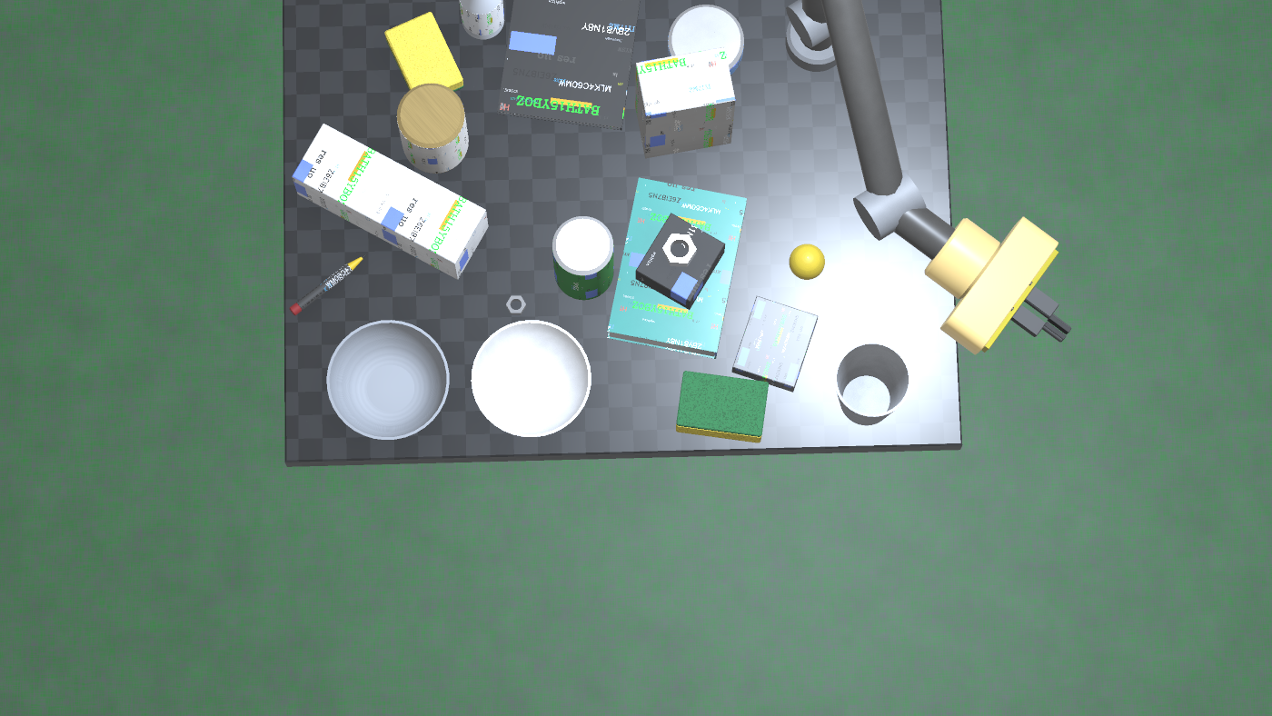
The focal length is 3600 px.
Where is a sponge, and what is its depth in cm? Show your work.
Location: (721, 406)
Edge pixels: (680, 401), (764, 412)
Size in pixels = √((764 − 680)² + (412 − 401)²) = 85 px
True size ≈ 9.3 cm
Distance from the camera = focal length × true size / size in pixels = 3600 × 9.3 / 85 = 393.9 cm
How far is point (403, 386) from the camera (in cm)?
396.2
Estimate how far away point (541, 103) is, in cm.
402.7
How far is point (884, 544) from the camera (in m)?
4.64
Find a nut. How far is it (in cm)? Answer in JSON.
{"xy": [520, 310], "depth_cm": 397.5}
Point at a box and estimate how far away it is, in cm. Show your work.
Location: (680, 277)
Edge pixels: (661, 293), (699, 229)
Size in pixels = √((699 − 661)² + (293 − 229)²) = 74 px
True size ≈ 8.2 cm
Distance from the camera = focal length × true size / size in pixels = 3600 × 8.2 / 74 = 398.9 cm
